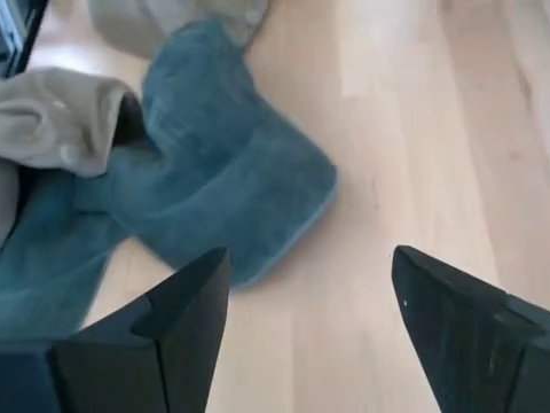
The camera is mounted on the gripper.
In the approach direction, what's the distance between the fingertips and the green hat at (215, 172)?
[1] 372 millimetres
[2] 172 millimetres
2
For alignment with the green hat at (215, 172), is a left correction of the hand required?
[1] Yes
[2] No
1
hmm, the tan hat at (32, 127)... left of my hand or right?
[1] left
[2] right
1
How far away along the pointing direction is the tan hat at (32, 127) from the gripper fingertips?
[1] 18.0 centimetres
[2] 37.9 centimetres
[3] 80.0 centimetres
1
